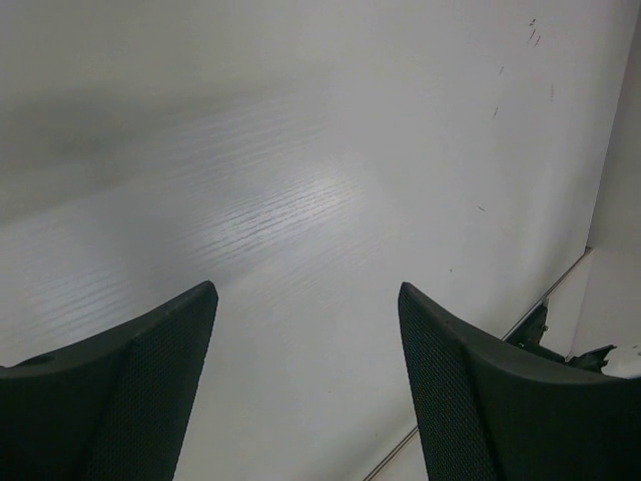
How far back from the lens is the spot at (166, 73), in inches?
6.9 in
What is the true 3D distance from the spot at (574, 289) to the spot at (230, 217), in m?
0.728 m
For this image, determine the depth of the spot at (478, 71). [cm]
32.9 cm
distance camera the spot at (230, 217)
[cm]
22.1 cm
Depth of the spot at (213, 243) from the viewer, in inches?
8.6 in
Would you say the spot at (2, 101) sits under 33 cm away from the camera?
yes
